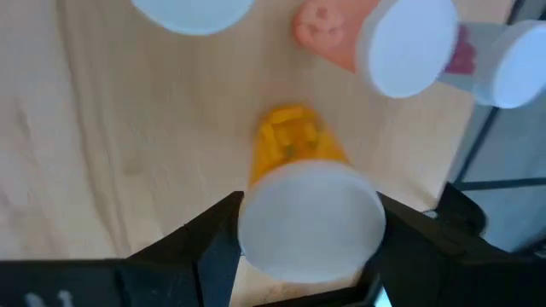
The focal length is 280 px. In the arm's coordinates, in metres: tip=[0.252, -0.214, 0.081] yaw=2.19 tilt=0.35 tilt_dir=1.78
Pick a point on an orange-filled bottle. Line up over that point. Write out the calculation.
Orange-filled bottle: pixel (293, 149)
Going straight down, the gripper lands at: (302, 201)
Offset right in the picture: about -0.001 m
Offset up in the picture: about 0.021 m
Picture right, in the arm's axes = (cos(yaw), sin(yaw)) = (cos(2.19), sin(2.19)) = (-0.580, 0.814)
Picture up, in the arm's axes = (-sin(yaw), cos(yaw)) = (-0.814, -0.580)
Move = offset right * picture right + offset up * picture up = -0.001 * (-0.580, 0.814) + 0.021 * (-0.814, -0.580) = (-0.017, -0.013) m
Target = tip + move = (0.252, -0.214) + (-0.017, -0.013) = (0.235, -0.227) m
Length of the move = sqrt((-0.017)^2 + (-0.013)^2) = 0.021 m
Lined up to begin with (within 0.02 m)? 0.021 >= 0.02, so no
